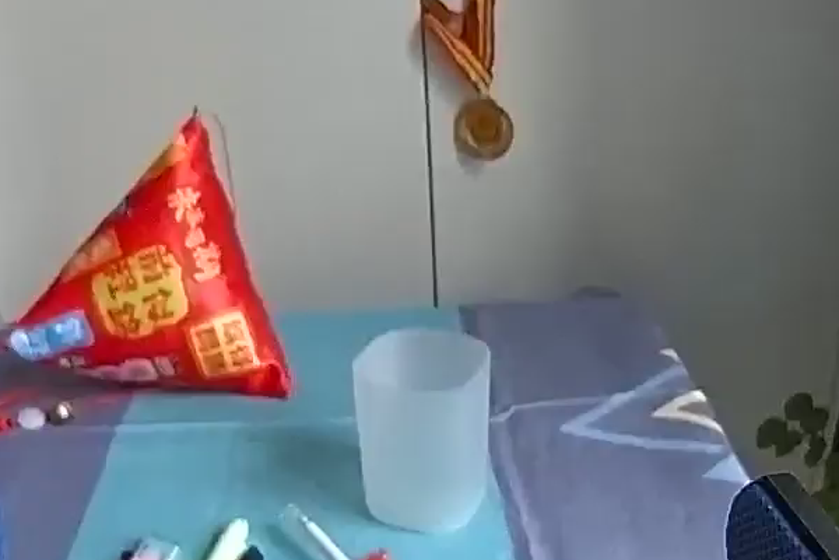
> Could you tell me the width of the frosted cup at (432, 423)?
69 millimetres
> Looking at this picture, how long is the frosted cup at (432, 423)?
115 millimetres
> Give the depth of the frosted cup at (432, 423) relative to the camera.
437 millimetres
